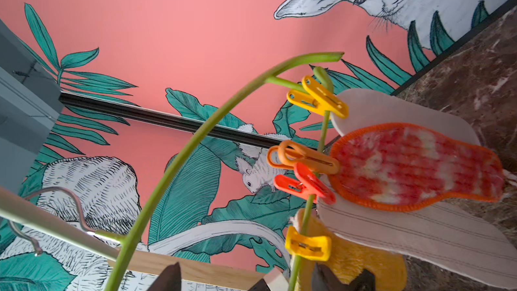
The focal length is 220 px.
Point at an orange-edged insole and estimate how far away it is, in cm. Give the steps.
Location: (405, 167)
Edges: (414, 210), (419, 126)
Span in the image = sqrt((419 - 414)^2 + (210 - 126)^2) = 84 px
Physical span ≈ 7.4 cm
Depth = focal length * physical span / span in the image = 220 * 7.4 / 84 = 19.4 cm
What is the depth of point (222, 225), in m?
0.717
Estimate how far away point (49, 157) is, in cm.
70.8
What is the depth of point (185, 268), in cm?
33.2
